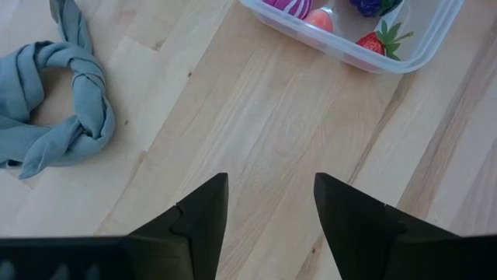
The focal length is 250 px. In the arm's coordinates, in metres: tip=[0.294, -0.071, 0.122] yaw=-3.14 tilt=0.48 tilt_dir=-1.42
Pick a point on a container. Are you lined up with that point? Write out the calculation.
Container: pixel (353, 35)
Spot straight below the gripper: (272, 179)
Gap right in the picture ≈ 0.081 m
Gap up in the picture ≈ 0.140 m
Picture right, in the arm's axes = (cos(yaw), sin(yaw)) = (cos(-3.14), sin(-3.14)) = (-1.000, -0.002)
Picture up, in the arm's axes = (-sin(yaw), cos(yaw)) = (0.002, -1.000)
Move = gap right · picture right + gap up · picture up = 0.081 · (-1.000, -0.002) + 0.140 · (0.002, -1.000) = (-0.081, -0.140) m
Goal = tip + move = (0.294, -0.071) + (-0.081, -0.140) = (0.213, -0.211) m
Distance to move = √((-0.081)² + (-0.140)²) = 0.162 m
Lined up (within 0.02 m)? 0.162 ≥ 0.02, so no
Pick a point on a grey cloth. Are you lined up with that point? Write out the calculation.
Grey cloth: pixel (54, 117)
Spot straight below the gripper: (272, 179)
Gap right in the picture ≈ -0.239 m
Gap up in the picture ≈ 0.068 m
Picture right, in the arm's axes = (cos(yaw), sin(yaw)) = (cos(-3.14), sin(-3.14)) = (-1.000, -0.002)
Picture up, in the arm's axes = (-sin(yaw), cos(yaw)) = (0.002, -1.000)
Move = gap right · picture right + gap up · picture up = -0.239 · (-1.000, -0.002) + 0.068 · (0.002, -1.000) = (0.239, -0.068) m
Goal = tip + move = (0.294, -0.071) + (0.239, -0.068) = (0.533, -0.139) m
Distance to move = √(0.239² + (-0.068)²) = 0.248 m
Lined up (within 0.02 m)? 0.248 ≥ 0.02, so no
